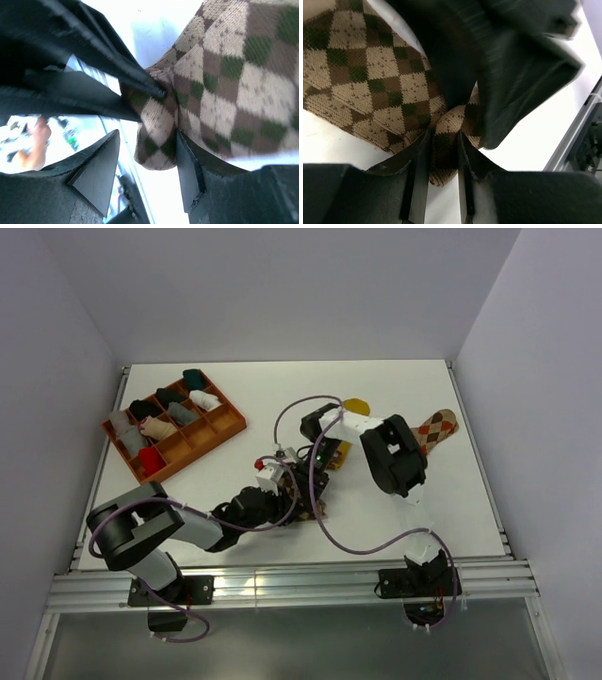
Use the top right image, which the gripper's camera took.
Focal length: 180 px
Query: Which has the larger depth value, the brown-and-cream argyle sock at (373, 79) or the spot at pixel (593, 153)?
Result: the spot at pixel (593, 153)
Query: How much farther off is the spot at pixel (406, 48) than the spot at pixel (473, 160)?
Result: 3.1 inches
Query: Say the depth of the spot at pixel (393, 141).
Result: 5.9 inches
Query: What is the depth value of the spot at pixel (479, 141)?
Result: 5.9 inches
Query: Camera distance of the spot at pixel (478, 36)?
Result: 2.6 inches
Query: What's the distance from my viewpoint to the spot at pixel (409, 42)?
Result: 6.8 inches
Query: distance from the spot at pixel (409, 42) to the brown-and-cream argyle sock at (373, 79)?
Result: 2.1 inches
